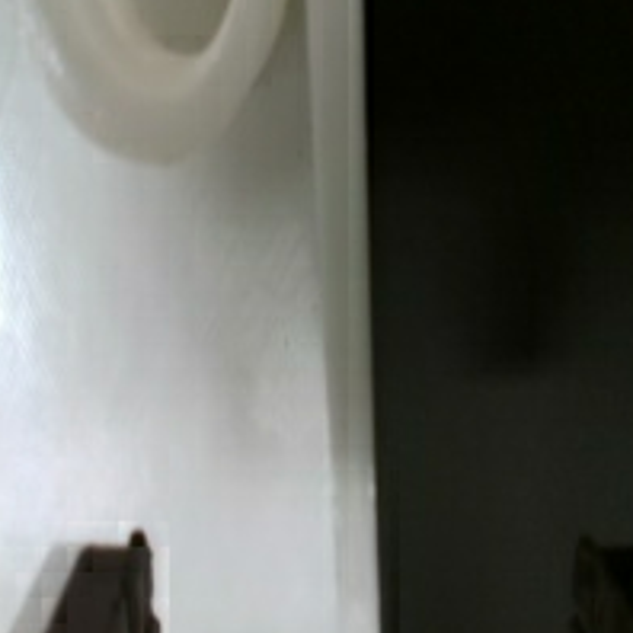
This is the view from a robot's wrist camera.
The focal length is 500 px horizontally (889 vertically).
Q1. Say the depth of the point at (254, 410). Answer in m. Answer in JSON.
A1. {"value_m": 0.104}

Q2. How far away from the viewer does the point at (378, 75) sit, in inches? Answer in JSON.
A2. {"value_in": 3.5}

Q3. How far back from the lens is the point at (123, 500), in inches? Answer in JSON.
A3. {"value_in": 4.3}

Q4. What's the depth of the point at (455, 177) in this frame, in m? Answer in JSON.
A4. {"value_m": 0.092}

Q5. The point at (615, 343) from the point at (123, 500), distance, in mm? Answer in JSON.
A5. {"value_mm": 103}

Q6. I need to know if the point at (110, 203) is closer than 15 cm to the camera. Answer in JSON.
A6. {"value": true}

